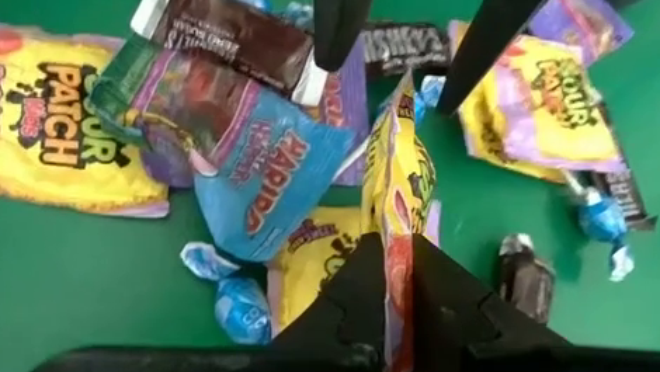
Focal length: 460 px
(1) Distance, pixel (183, 127) to pixel (608, 142) in m? A rough figure will do.
Solution: 0.21 m.
(2) Distance, pixel (622, 258) to pixel (631, 156) in m? A rough figure will do.
Solution: 0.09 m.
(3) Distance, pixel (624, 89) to pixel (583, 124) in m? A rough figure will do.
Solution: 0.08 m.
(4) Depth of pixel (183, 127) from the viewer in m? A rough figure will do.
Solution: 0.16 m.
(5) Pixel (469, 89) vs pixel (631, 156), which is nearer the lens?
Solution: Pixel (469, 89).
(6) From the camera, how far is pixel (622, 258) in m? A rough figure will do.
Solution: 0.21 m.
